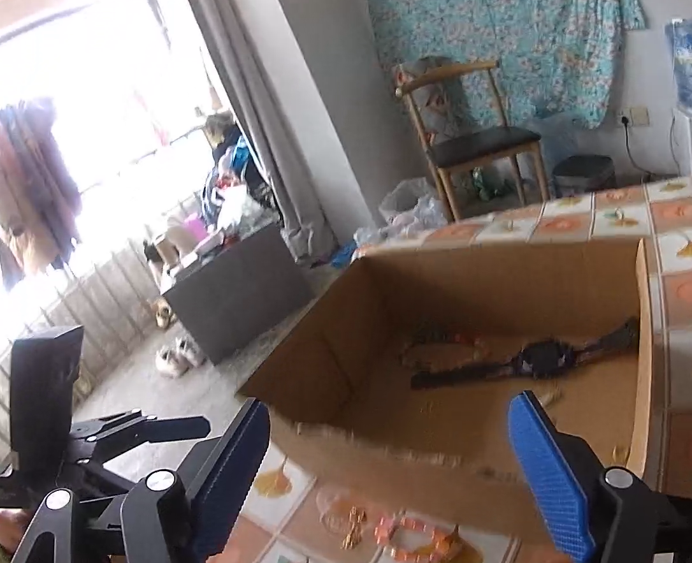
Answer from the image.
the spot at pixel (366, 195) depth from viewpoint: 1.820 m
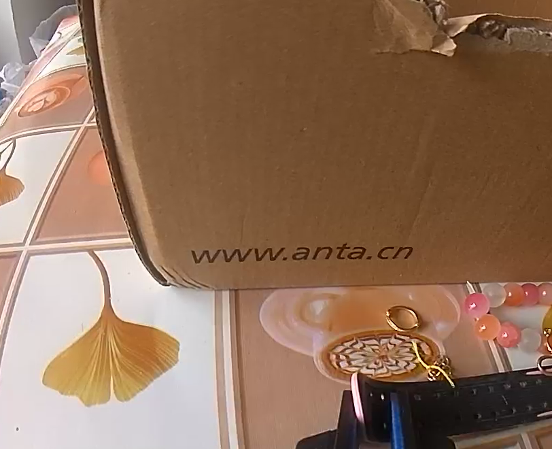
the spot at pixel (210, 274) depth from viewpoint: 0.148 m
